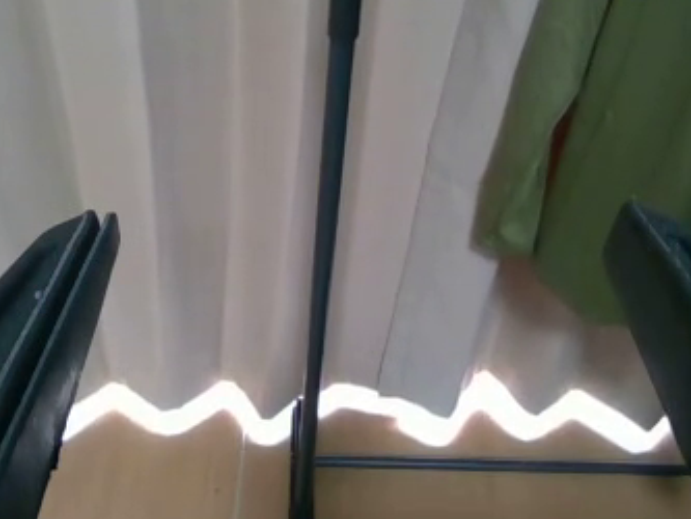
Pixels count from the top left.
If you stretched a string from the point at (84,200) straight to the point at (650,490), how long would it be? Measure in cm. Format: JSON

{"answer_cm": 93.9}

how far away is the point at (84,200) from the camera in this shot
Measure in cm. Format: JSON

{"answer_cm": 85.8}

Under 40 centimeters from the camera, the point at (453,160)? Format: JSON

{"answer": false}

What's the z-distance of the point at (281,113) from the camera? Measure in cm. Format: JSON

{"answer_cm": 73.3}

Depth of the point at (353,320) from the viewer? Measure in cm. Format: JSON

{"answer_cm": 103.1}

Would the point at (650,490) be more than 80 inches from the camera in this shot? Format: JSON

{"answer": false}

